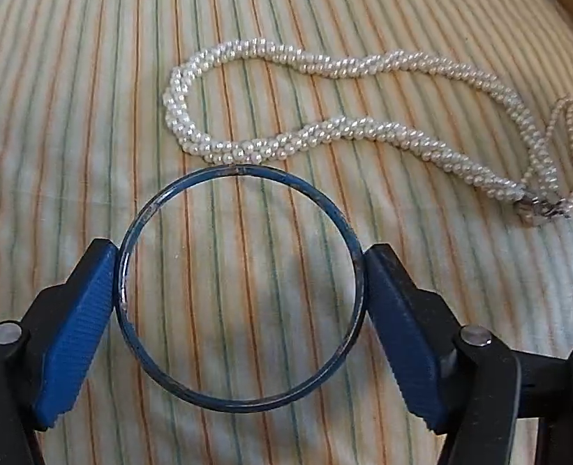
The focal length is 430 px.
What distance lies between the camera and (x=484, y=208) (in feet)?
0.519

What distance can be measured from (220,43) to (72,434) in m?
0.160

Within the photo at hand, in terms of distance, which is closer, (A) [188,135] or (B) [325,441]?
(B) [325,441]

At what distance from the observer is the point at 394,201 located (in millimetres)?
154

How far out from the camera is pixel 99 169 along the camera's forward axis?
0.145 meters

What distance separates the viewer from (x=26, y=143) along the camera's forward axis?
0.143 metres

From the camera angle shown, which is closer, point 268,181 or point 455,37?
point 268,181

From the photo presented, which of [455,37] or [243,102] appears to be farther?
[455,37]

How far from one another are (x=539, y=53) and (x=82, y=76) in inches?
9.11

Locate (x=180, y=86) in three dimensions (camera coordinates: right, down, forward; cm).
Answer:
(-4.1, -5.6, 15.6)

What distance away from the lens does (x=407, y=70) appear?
17.5 cm

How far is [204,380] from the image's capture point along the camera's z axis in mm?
128

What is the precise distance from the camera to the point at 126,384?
124 millimetres

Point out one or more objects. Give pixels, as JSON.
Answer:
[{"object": "thin blue bangle", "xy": [239, 174]}, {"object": "twisted pearl necklace", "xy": [340, 128]}]

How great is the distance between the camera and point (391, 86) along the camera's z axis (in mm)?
172

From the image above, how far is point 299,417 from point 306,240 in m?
0.059

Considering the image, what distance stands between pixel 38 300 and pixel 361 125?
125mm

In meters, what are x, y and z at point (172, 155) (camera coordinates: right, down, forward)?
(-0.041, -0.027, 0.150)
